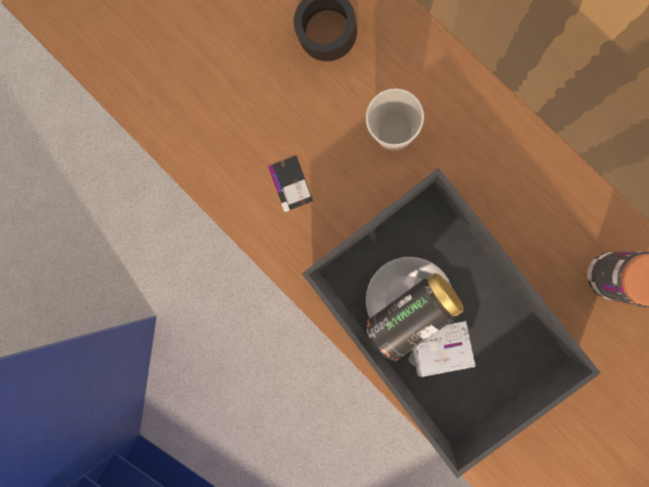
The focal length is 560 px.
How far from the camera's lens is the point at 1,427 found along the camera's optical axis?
4.025 ft

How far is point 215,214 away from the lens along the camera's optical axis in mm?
995

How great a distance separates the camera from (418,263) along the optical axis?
0.931 metres

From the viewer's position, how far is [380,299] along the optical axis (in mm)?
946

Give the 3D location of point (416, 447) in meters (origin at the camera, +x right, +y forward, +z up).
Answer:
(0.305, 1.845, -0.674)

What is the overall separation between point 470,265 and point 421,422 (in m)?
0.273

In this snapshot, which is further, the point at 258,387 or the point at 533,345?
the point at 258,387

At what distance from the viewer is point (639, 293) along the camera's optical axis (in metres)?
0.764

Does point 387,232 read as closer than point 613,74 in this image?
Yes

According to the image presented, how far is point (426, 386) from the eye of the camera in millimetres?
943

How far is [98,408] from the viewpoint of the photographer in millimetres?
1643

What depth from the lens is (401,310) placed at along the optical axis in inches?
31.77

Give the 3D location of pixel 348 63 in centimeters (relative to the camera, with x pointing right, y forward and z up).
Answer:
(4.1, 96.9, 31.1)

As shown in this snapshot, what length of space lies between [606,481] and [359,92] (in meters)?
0.769

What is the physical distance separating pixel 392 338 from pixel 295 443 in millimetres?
1226

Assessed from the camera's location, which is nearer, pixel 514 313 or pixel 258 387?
pixel 514 313

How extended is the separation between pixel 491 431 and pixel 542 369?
142 millimetres

